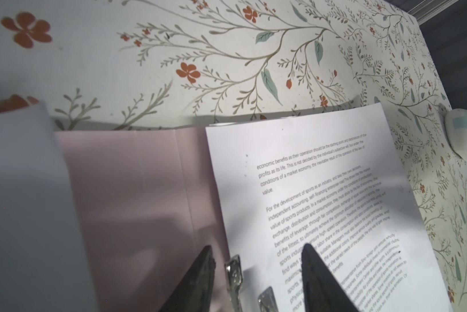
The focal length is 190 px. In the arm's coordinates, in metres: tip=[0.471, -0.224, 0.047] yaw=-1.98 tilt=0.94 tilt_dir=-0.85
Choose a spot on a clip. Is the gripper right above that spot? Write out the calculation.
Clip: at (234, 270)
Going straight down, the gripper lands at: (235, 251)
Error right in the picture: about 0.000 m
Error up in the picture: about -0.009 m
Picture right, in the arm's axes = (cos(yaw), sin(yaw)) = (cos(-1.98), sin(-1.98)) = (-0.398, -0.917)
Picture up, in the arm's axes = (-sin(yaw), cos(yaw)) = (0.917, -0.398)
Move = error right * picture right + error up * picture up = 0.000 * (-0.398, -0.917) + (-0.009) * (0.917, -0.398) = (-0.008, 0.004) m
New position = tip + move = (0.471, -0.224) + (-0.008, 0.004) = (0.463, -0.220) m
Length of the move = sqrt((-0.008)^2 + 0.004^2) = 0.009 m
Lined up (within 0.02 m)? 0.009 < 0.02, so yes
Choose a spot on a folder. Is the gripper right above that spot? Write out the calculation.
Folder: at (130, 196)
Going straight down, the gripper lands at: (235, 251)
Error right in the picture: about -0.057 m
Error up in the picture: about 0.028 m
Picture right, in the arm's axes = (cos(yaw), sin(yaw)) = (cos(-1.98), sin(-1.98)) = (-0.398, -0.917)
Picture up, in the arm's axes = (-sin(yaw), cos(yaw)) = (0.917, -0.398)
Move = error right * picture right + error up * picture up = -0.057 * (-0.398, -0.917) + 0.028 * (0.917, -0.398) = (0.048, 0.041) m
New position = tip + move = (0.471, -0.224) + (0.048, 0.041) = (0.519, -0.183) m
Length of the move = sqrt(0.048^2 + 0.041^2) = 0.063 m
Lined up (within 0.02 m)? 0.063 >= 0.02, so no
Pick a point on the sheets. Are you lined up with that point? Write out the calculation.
Sheets: at (309, 157)
Going straight down, the gripper lands at: (235, 251)
Error right in the picture: about 0.065 m
Error up in the picture: about 0.063 m
Picture right, in the arm's axes = (cos(yaw), sin(yaw)) = (cos(-1.98), sin(-1.98)) = (-0.398, -0.917)
Picture up, in the arm's axes = (-sin(yaw), cos(yaw)) = (0.917, -0.398)
Move = error right * picture right + error up * picture up = 0.065 * (-0.398, -0.917) + 0.063 * (0.917, -0.398) = (0.032, -0.085) m
New position = tip + move = (0.471, -0.224) + (0.032, -0.085) = (0.503, -0.309) m
Length of the move = sqrt(0.032^2 + (-0.085)^2) = 0.091 m
Lined up (within 0.02 m)? 0.091 >= 0.02, so no
